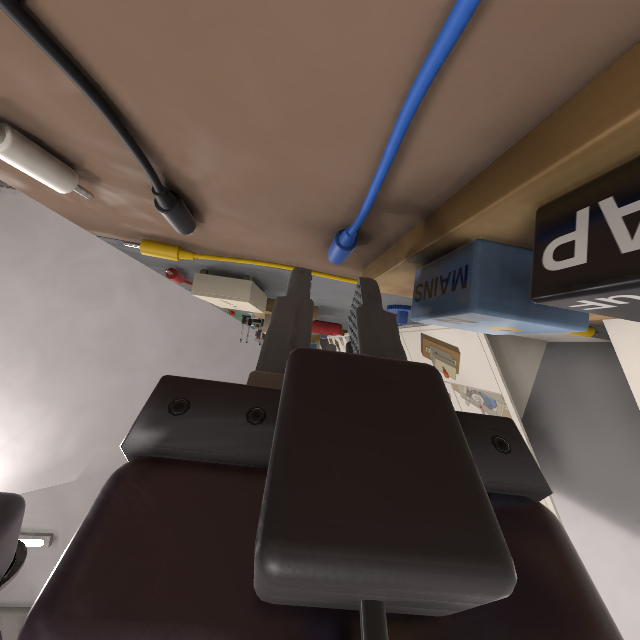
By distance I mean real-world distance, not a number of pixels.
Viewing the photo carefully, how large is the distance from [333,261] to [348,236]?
33 millimetres

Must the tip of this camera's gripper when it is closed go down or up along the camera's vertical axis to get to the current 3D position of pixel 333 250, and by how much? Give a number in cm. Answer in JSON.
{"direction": "up", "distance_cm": 2.4}

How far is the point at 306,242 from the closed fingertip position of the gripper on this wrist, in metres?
0.040

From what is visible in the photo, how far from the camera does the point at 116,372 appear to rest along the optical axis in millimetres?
1947

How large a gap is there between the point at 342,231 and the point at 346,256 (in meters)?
0.015

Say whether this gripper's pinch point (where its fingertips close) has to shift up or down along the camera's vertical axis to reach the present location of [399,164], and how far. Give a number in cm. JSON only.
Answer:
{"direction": "up", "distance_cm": 3.7}

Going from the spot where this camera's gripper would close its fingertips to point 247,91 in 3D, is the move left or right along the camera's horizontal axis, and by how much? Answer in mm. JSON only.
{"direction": "left", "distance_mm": 25}

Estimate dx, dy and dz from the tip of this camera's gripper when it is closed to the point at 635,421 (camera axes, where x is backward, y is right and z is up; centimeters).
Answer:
(-18.7, 37.6, -13.7)

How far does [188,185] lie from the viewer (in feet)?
0.414

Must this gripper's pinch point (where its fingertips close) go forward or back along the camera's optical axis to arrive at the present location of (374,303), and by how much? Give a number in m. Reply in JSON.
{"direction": "back", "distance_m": 0.027}

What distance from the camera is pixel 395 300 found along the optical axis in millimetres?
310

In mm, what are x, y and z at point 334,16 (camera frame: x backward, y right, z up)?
(-55, 3, 58)

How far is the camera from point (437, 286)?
0.125 meters

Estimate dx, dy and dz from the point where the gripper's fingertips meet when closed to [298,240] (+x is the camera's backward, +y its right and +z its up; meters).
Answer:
(-0.016, -0.019, 0.034)

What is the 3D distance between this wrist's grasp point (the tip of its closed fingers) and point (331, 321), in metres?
0.478

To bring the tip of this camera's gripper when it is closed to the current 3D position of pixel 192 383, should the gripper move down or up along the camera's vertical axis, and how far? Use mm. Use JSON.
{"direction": "down", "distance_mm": 30}

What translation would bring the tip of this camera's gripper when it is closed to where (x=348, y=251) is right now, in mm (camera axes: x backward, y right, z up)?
(10, 9, 21)

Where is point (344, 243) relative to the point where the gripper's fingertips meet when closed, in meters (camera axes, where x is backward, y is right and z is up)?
(0.014, 0.006, 0.024)

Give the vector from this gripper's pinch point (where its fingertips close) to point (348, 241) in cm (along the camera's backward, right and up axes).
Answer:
(1.7, 0.8, 2.5)
